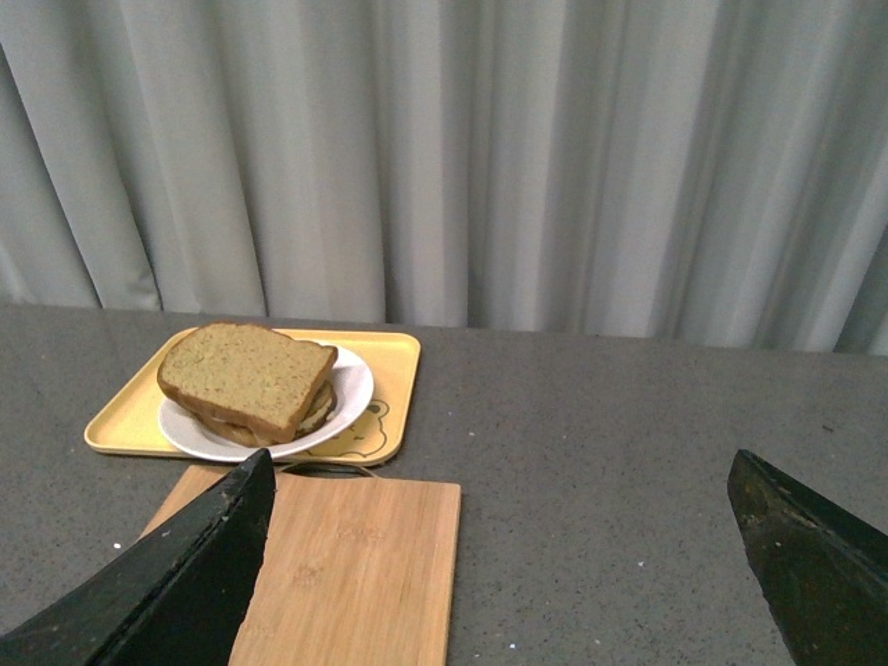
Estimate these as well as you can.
Relative to the jaws and in their own frame, the pale wooden cutting board at x=355, y=576 is 0.070 metres to the left, 0.265 metres down and 0.173 metres forward.
Measured at the fingertips, my distance to the top slice at x=254, y=378 is 0.447 metres.
